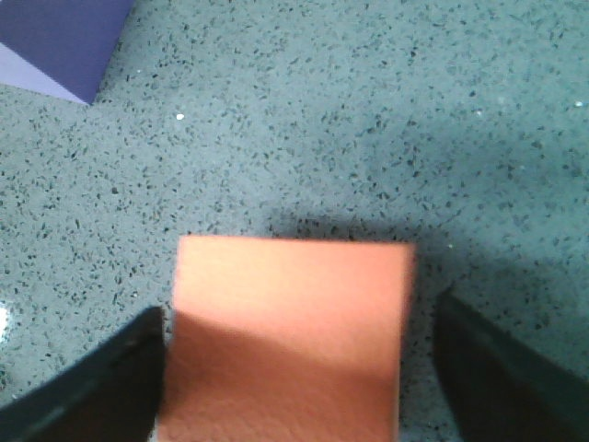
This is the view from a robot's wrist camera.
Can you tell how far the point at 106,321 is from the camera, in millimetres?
187 mm

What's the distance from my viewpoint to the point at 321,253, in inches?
4.5 in

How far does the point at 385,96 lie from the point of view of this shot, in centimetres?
18.6 cm

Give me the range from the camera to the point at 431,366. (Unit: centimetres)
16.2 cm

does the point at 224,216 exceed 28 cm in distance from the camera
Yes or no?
no

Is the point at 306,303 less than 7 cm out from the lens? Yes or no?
no

